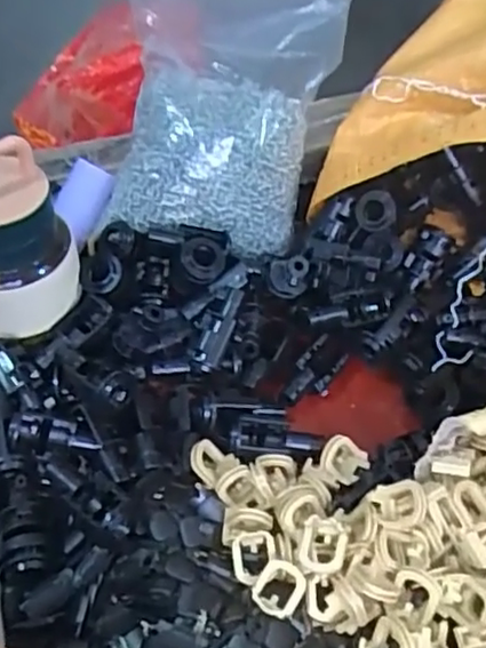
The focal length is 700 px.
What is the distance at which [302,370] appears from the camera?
1.397 feet

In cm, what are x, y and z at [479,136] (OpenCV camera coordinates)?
(13.8, -11.0, 40.2)

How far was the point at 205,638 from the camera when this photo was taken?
32.4 cm

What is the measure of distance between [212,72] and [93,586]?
13.19 inches

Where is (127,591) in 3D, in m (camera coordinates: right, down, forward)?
(-0.056, 0.130, 0.343)

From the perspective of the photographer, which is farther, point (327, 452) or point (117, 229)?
point (117, 229)

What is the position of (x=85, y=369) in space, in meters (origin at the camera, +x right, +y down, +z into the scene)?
(-0.089, 0.026, 0.397)

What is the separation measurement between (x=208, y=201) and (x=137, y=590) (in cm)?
24.0

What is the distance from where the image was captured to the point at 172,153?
17.71 inches

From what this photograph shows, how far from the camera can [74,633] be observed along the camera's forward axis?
327mm

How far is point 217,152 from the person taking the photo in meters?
0.449

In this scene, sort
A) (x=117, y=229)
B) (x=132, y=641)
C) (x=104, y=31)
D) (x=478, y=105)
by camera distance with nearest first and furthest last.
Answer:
1. (x=132, y=641)
2. (x=478, y=105)
3. (x=117, y=229)
4. (x=104, y=31)

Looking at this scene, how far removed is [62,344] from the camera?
411mm

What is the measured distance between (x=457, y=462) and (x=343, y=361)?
11.0cm

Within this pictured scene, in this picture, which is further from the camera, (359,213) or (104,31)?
(104,31)

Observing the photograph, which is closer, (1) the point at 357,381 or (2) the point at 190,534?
(2) the point at 190,534

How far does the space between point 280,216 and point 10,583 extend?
0.285 m

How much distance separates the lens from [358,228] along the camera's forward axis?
47.5 cm

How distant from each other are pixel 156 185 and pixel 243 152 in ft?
0.200

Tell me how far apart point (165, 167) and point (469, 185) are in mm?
209

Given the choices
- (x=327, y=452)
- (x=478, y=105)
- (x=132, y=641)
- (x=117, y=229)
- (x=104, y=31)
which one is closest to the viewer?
(x=132, y=641)

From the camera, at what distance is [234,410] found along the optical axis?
1.296 feet

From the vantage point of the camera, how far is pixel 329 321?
16.85 inches
